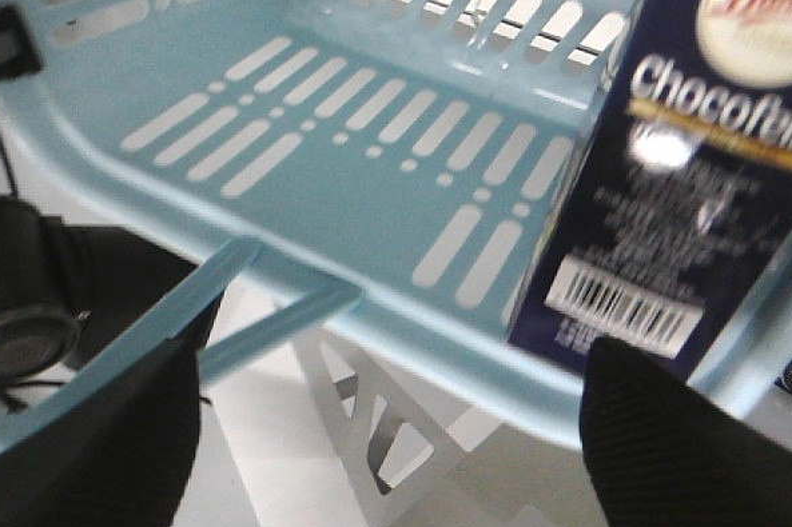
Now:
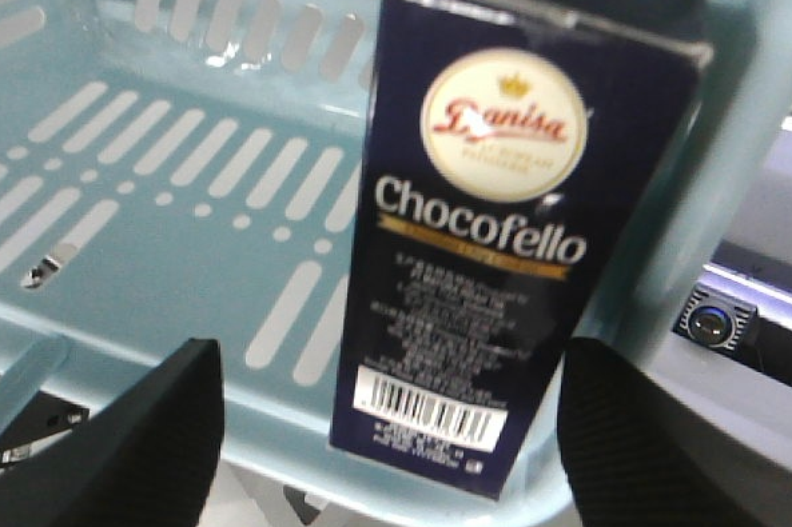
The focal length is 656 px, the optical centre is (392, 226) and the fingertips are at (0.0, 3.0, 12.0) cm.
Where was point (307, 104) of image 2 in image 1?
[470, 72]
